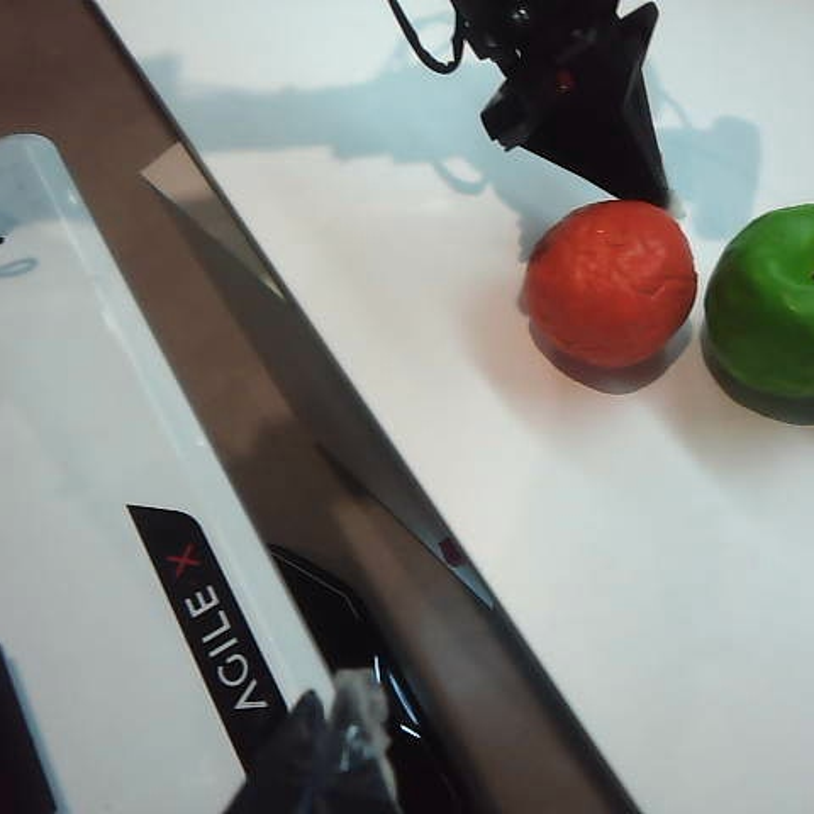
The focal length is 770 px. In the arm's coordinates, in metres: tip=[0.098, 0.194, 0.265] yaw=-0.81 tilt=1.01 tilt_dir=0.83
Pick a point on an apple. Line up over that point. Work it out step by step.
Apple: pixel (813, 287)
Spot straight below the gripper: (480, 776)
Error right in the image ≈ 0.148 m
Error up in the image ≈ 0.168 m
Image right, in the arm's axes = (cos(yaw), sin(yaw)) = (cos(-0.81), sin(-0.81)) = (0.689, -0.724)
Image up, in the arm's axes = (-sin(yaw), cos(yaw)) = (0.724, 0.689)
Move = error right · image right + error up · image up = 0.148 · (0.689, -0.724) + 0.168 · (0.724, 0.689) = (0.224, 0.009) m
Goal = tip + move = (0.098, 0.194) + (0.224, 0.009) = (0.322, 0.203) m
Length of the move = √(0.224² + 0.009²) = 0.224 m
Lined up to begin with (within 0.02 m)? 0.224 ≥ 0.02, so no
